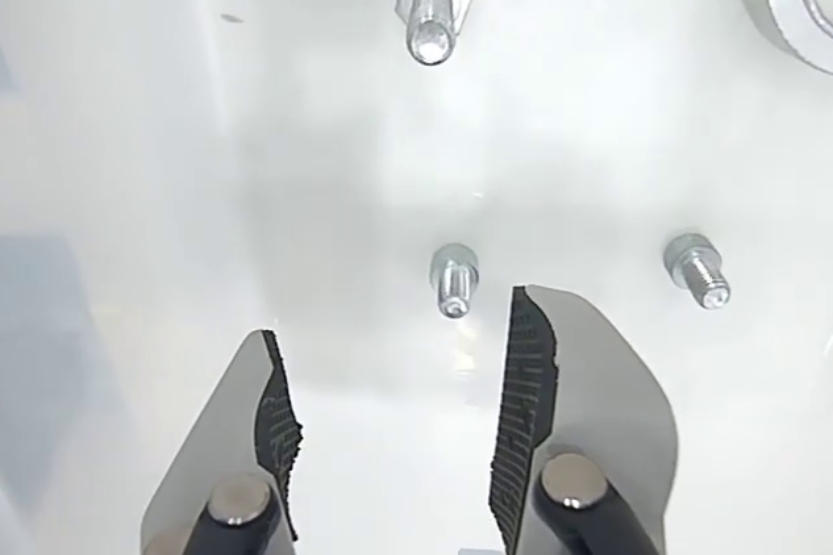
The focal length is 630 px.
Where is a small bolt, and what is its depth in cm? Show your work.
Pixel: (452, 283)
Opposite edges: (448, 245), (461, 317)
Size in pixels = √((461 - 448)² + (317 - 245)²) = 73 px
True size ≈ 1.9 cm
Depth = focal length · true size / size in pixels = 630 · 1.9 / 73 = 16.4 cm
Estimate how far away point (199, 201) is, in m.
0.156
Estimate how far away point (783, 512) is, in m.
0.222
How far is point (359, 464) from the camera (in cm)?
21.5
